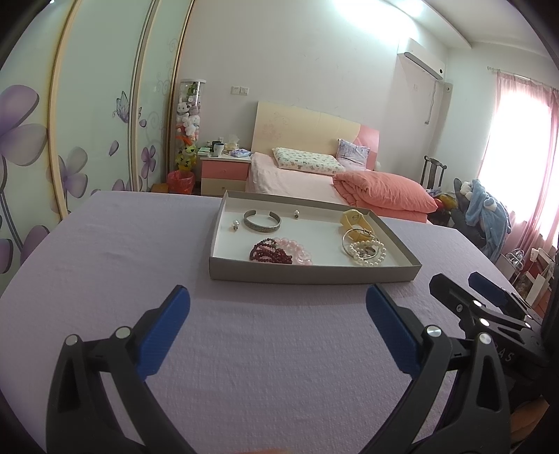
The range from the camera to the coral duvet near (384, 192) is 124 cm.
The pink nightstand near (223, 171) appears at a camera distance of 189 cm.
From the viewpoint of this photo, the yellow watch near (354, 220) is 43 cm away.
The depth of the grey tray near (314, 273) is 26 cm.
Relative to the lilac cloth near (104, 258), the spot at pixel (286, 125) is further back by 181 cm.
